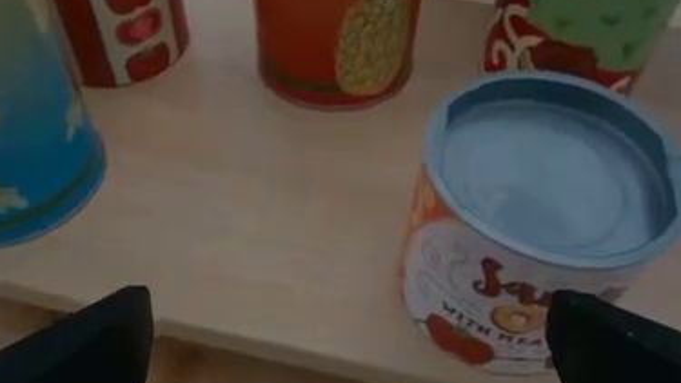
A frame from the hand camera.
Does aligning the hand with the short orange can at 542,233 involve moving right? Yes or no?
Yes.

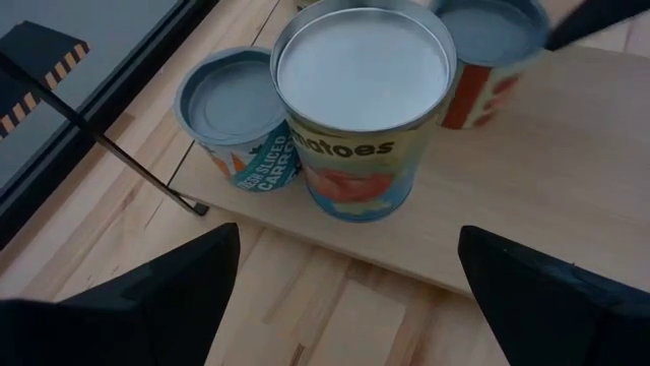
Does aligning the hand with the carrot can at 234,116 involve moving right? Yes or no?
No.

